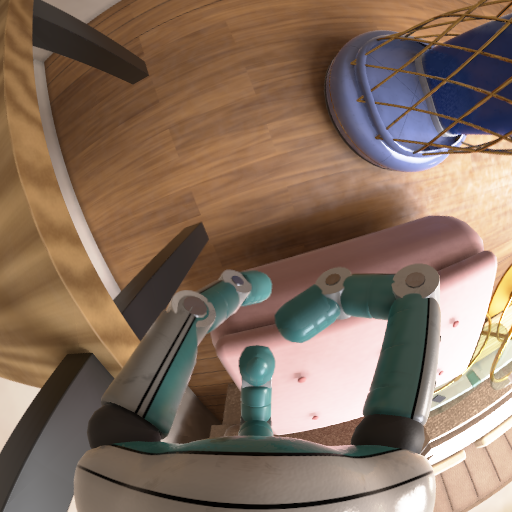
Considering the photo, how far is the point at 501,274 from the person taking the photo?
3.312 feet

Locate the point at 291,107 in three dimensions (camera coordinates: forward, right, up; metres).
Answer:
(0.768, 0.135, 0.565)

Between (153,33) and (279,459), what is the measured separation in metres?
1.235

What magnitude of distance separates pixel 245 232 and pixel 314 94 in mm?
634

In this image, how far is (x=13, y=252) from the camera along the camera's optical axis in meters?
0.128

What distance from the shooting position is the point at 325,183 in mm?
881

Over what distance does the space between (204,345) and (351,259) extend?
0.959 m

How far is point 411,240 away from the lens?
609 mm

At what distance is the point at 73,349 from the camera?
167 millimetres

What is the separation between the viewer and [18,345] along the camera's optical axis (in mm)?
185

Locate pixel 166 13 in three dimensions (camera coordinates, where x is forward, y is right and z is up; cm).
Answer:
(57.7, -39.0, 105.5)

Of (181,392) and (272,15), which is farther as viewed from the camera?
(272,15)

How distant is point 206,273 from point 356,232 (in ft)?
2.274

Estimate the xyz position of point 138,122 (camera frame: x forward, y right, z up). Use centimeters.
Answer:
(79.2, -49.2, 55.9)

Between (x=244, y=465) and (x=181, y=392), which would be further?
(x=181, y=392)

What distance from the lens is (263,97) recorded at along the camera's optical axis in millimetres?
756

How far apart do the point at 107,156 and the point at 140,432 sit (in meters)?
1.141

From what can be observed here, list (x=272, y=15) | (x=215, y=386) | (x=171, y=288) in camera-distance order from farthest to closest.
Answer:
(x=215, y=386) > (x=272, y=15) > (x=171, y=288)

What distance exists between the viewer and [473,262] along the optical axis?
47.5 cm

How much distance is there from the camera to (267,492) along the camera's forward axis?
0.056 feet

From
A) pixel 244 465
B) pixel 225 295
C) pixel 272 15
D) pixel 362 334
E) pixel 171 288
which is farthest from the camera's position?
pixel 272 15

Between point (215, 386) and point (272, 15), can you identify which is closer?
point (272, 15)

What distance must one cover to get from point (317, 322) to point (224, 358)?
0.562 metres
